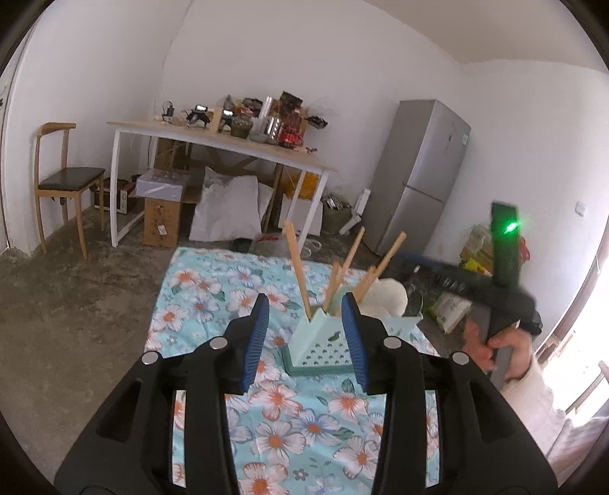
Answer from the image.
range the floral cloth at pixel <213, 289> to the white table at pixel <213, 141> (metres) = 0.79
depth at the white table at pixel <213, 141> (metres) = 0.94
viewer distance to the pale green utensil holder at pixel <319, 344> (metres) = 0.29
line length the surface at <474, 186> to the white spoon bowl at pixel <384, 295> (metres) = 2.26
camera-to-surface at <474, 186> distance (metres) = 1.82
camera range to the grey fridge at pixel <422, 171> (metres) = 1.89
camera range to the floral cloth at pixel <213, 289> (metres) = 0.42
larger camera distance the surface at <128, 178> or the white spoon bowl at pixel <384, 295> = surface at <128, 178>
